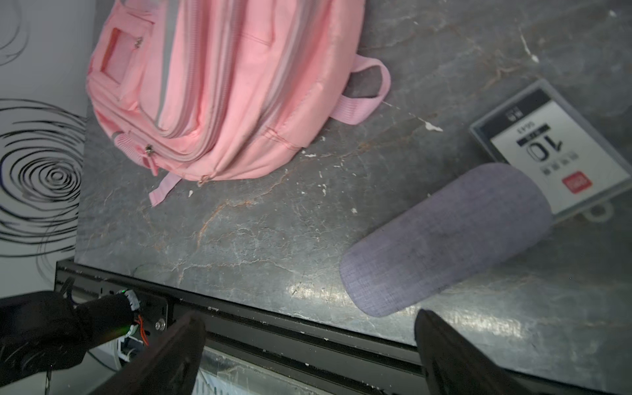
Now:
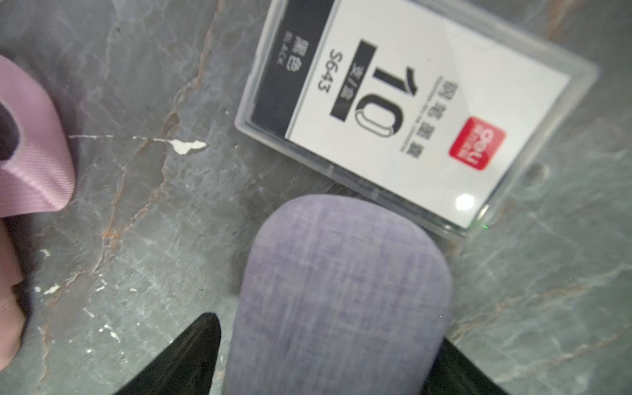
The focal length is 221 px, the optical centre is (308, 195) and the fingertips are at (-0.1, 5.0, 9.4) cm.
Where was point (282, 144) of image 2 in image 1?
[487, 143]
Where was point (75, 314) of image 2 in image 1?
[312, 172]
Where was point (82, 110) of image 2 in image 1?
[393, 93]
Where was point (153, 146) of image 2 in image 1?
[415, 120]
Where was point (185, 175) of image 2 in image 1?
[422, 138]
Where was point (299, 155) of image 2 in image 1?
[491, 152]
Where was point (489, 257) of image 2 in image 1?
[563, 244]
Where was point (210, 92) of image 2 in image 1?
[459, 113]
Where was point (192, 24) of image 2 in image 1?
[468, 87]
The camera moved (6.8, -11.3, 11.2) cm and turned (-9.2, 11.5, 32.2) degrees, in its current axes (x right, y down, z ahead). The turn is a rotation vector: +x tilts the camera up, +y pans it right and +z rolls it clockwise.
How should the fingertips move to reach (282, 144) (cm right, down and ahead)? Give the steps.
Match in image 1: (487, 143)
Lens distortion: small
Corrected for the turn = (487, 143) rotated by (9.2, -11.5, -32.2) degrees = (376, 39)
Parallax in y = 39 − 144 = -105 px
Pixels from centre = 39 − 195 = -156 px
Depth = (focal length × move down − pixels from centre × move ahead) / parallax = (221 × (-11.3) − (-156) × 11.2) / (-105) = (-2497.3 − (-1747.2)) / (-105) = -750.1 / (-105) = 7.1 cm
Right of the camera = (x − centre x) × depth / focal length = (282 − 308) × 7.1 / 221 = -0.8 cm
Down from the camera = (y − centre y) × depth / focal length = (144 − 195) × 7.1 / 221 = -1.6 cm
From the fingertips = (right, down, depth) − fingertips = (-0.8, -1.6, 7.1) − (-0.1, 5.0, 9.4) = (-0.7, -6.6, -2.3) cm
Between the fingers? no
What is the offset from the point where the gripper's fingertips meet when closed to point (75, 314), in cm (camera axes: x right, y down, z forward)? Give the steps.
Match in image 1: (312, 172)
Lens distortion: small
Corrected for the turn = (312, 172) rotated by (9.2, -11.5, -32.2) degrees = (245, 150)
Parallax in x = 245 − 75 = 170 px
Pixels from centre = 245 − 308 = -63 px
Depth = (focal length × move right − pixels from centre × move ahead) / parallax = (221 × 6.8 − (-63) × 11.2) / 170 = (1502.8 − (-705.6)) / 170 = 2208.4 / 170 = 13.0 cm
Right of the camera ≈ -13.8 cm
Down from the camera ≈ 6.6 cm
From the fingertips = (right, down, depth) − fingertips = (-13.8, 6.6, 13.0) − (-0.1, 5.0, 9.4) = (-13.7, 1.6, 3.6) cm
Between the fingers? no
